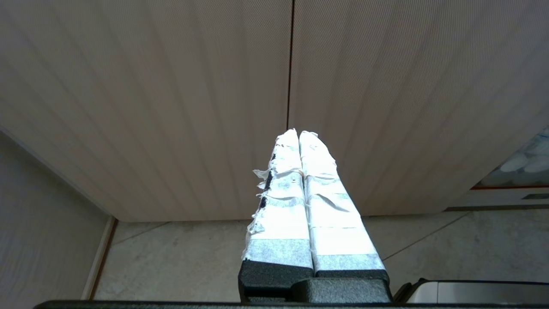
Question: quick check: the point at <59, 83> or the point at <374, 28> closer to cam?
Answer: the point at <374, 28>

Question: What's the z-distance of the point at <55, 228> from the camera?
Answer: about 564 millimeters

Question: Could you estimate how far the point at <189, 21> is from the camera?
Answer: about 276 millimeters

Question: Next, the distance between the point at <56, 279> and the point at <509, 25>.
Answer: about 836 millimeters

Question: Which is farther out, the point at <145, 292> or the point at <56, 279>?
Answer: the point at <145, 292>

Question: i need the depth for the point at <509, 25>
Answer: about 293 millimeters

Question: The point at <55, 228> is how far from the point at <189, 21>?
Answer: about 542 millimeters

